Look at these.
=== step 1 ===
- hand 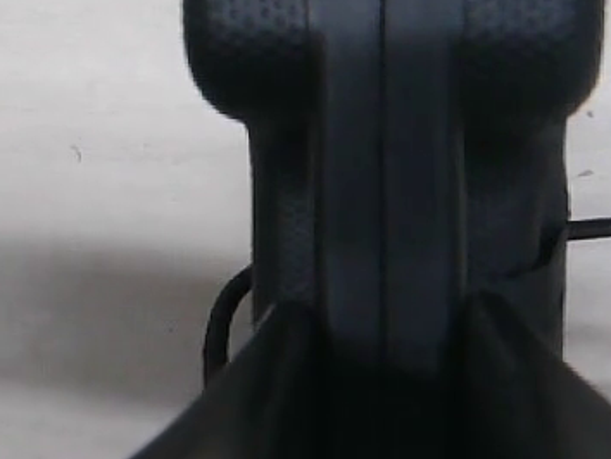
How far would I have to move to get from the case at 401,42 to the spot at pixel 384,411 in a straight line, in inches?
~1.8 in.

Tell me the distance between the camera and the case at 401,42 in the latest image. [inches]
~4.1 in.

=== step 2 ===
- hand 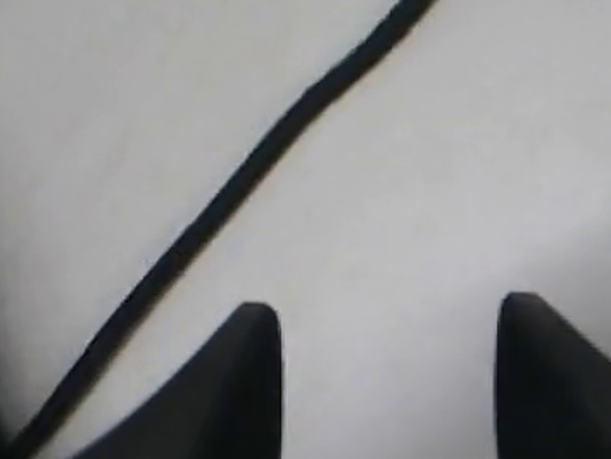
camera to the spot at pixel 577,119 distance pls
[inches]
~8.3 in.

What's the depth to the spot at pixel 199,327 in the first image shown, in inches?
~13.3 in.

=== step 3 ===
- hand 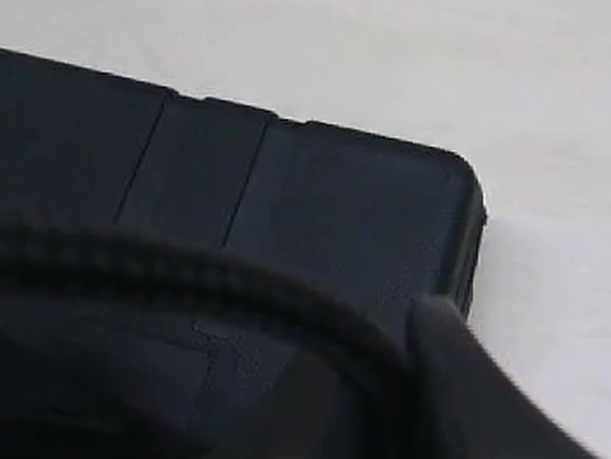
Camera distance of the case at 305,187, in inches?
~10.9 in.

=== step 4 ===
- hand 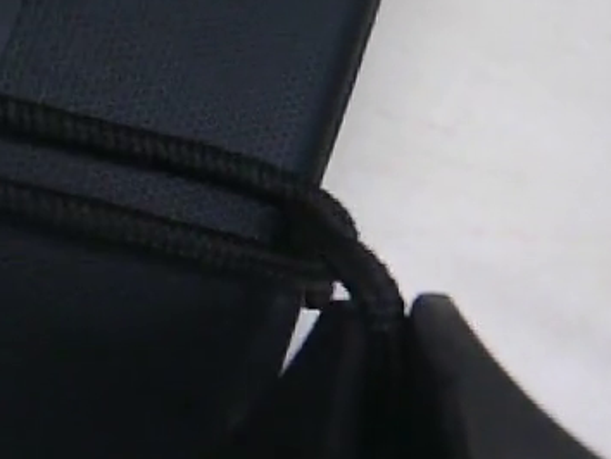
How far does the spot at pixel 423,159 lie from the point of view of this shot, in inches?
~9.5 in.

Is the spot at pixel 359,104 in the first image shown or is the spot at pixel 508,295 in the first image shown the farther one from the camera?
The spot at pixel 508,295 in the first image shown.

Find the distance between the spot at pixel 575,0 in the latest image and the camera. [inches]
~10.1 in.

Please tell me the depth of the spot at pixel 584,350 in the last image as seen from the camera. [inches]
~9.7 in.

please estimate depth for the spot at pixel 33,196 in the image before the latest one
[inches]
~11.4 in.

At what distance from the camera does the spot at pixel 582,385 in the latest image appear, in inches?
~9.7 in.

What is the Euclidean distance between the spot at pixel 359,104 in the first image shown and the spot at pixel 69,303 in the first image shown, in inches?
~10.5 in.

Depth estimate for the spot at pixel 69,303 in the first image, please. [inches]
~13.7 in.

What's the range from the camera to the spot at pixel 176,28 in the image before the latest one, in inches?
~15.1 in.

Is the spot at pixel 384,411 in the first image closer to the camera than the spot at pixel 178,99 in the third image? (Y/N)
Y.

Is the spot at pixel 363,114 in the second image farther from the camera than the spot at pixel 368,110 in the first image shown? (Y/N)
Y.

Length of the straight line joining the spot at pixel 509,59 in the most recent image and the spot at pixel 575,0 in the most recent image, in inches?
~1.2 in.

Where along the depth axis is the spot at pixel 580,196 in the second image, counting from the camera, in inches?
~8.3 in.

